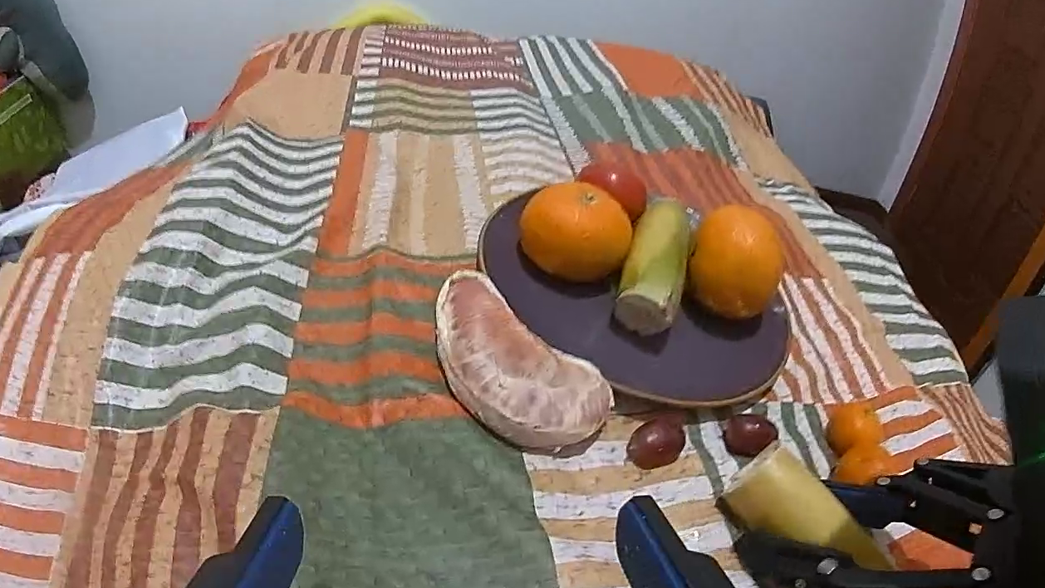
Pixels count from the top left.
Prompt: Toward the peeled pomelo segment at 541,399: must the purple plate at 707,361 shift left or right in the frame?
Response: Left.

Prompt: Do you think the peeled pomelo segment at 541,399 is too wide for the gripper fingers if they open to 1 inch?
Response: Yes.

Prompt: Which way in the image, up or down, should the robot move the peeled pomelo segment at 541,399 to put it at the red tomato at 624,185?
Response: Up.

Prompt: On the screen, to get to the red tomato at 624,185, which vertical direction does the purple plate at 707,361 need to take?
Response: Up.

